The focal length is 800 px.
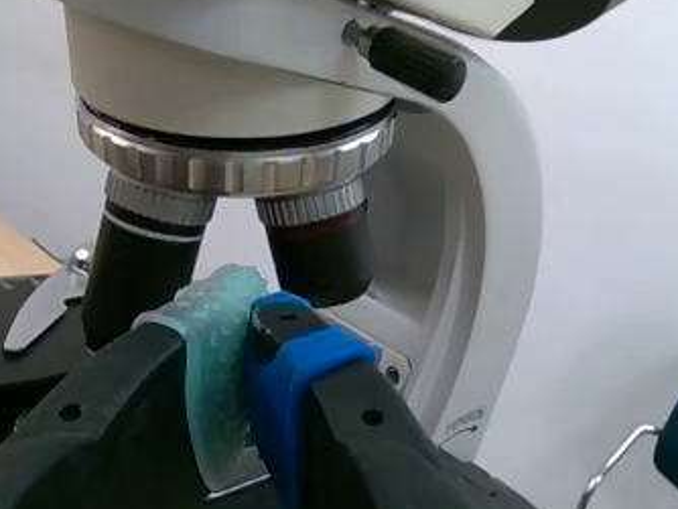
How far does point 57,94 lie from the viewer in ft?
3.919

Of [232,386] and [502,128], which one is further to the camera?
[502,128]

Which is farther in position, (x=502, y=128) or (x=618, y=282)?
(x=618, y=282)

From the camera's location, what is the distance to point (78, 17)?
0.145m

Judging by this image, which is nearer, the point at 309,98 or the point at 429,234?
the point at 309,98

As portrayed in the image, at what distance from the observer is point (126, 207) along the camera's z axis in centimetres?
16.2

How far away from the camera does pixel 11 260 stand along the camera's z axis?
0.703m

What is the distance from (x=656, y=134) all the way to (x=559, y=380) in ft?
1.201

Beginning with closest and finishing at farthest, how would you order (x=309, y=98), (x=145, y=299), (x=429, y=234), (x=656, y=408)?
(x=309, y=98) → (x=145, y=299) → (x=429, y=234) → (x=656, y=408)

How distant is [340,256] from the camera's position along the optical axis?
0.168 meters

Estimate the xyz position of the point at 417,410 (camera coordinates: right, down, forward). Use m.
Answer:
(0.024, 0.048, 0.242)

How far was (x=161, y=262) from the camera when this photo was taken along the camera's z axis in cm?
16.7

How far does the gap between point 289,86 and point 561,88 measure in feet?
3.388

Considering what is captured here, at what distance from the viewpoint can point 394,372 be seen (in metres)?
0.241

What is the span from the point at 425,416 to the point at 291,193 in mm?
112

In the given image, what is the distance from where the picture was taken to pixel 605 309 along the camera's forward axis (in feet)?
3.681

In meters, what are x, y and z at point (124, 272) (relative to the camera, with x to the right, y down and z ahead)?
(-0.045, 0.004, 0.168)

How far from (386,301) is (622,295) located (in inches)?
37.40

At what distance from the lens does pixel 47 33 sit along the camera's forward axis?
3.803ft

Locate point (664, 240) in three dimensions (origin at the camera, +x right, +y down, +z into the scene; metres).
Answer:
(0.440, -0.018, 1.083)

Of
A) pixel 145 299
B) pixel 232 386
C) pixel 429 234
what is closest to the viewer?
pixel 232 386

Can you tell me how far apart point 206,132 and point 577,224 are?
1040mm

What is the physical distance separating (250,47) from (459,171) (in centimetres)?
8.7
